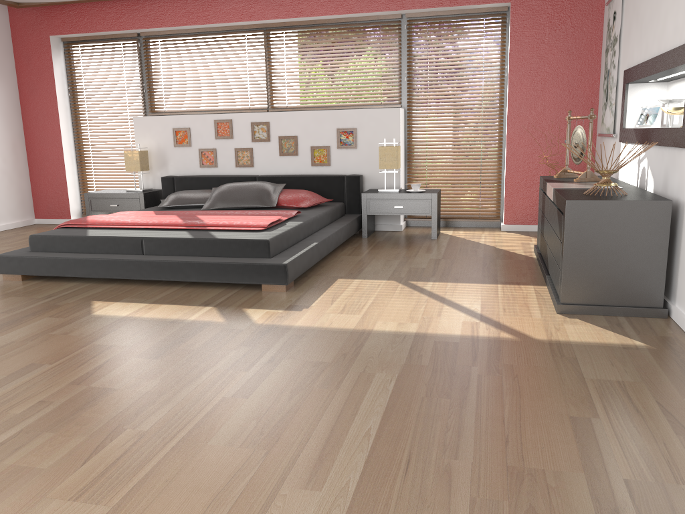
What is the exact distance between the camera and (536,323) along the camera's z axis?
9.91 ft

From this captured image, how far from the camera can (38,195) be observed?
7.00m

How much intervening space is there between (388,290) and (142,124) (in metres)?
3.98

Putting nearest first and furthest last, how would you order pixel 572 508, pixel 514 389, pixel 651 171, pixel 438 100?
pixel 572 508 → pixel 514 389 → pixel 651 171 → pixel 438 100

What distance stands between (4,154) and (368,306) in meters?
5.27

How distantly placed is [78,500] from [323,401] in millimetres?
879

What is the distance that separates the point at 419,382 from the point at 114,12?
5.73 m

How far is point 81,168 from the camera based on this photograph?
276 inches

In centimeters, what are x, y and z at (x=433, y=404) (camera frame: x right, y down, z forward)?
(33, 54, 215)

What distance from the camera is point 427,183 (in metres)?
6.07

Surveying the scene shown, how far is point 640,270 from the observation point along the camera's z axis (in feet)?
10.0

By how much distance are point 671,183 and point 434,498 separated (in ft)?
7.93

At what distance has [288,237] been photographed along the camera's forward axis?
420 cm

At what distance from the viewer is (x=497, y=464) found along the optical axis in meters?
1.76

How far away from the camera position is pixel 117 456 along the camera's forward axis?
1851 millimetres

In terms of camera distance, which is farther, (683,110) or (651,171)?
(651,171)

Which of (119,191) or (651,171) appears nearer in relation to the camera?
(651,171)

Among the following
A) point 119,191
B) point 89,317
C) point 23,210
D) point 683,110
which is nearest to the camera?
point 683,110

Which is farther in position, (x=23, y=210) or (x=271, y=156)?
(x=23, y=210)

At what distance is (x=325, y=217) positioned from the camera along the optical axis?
5.14m

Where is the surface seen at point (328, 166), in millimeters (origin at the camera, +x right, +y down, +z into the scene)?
(-139, -910, 6000)

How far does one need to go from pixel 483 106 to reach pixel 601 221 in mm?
3045

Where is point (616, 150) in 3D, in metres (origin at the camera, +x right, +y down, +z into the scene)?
(2.12, -0.82, 4.58)
